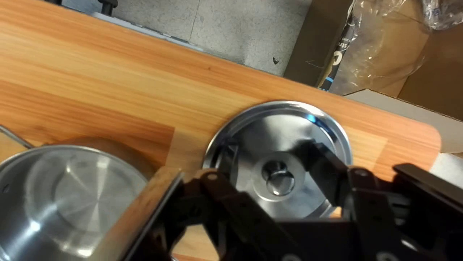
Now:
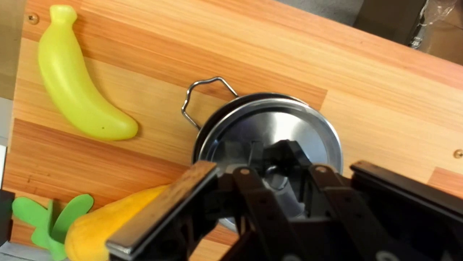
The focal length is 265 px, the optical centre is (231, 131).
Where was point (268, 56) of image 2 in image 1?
[90, 87]
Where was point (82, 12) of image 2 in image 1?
out of view
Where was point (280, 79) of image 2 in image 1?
[112, 116]
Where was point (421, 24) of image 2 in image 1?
[350, 24]
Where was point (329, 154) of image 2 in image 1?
hidden
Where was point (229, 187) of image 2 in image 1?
on the gripper
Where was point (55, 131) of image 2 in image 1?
out of view
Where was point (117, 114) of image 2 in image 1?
out of view
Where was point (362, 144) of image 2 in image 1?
hidden
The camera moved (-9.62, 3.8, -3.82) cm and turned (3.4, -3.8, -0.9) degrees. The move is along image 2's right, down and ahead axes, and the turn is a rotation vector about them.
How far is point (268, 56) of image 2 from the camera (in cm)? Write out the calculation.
Same point in image 1: (90, 87)
Lens distortion: small
With the camera's turn undone = (90, 87) rotated by (-3.4, 3.8, 0.9) degrees = (113, 102)
Disparity in x = 113 - 268 = -155 px
Pixels from centre = 113 - 231 = -118 px
Depth = (focal length * move right - pixels from centre * move ahead) / disparity = (265 * (-9.62) - (-118) * (-3.82)) / (-155) = (-2549.3 - 450.76) / (-155) = -3000.06 / (-155) = 19.4 cm
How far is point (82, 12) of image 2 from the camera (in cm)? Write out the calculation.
Same point in image 1: out of view, so can't triangulate
Estimated depth ≈ 18.5 cm
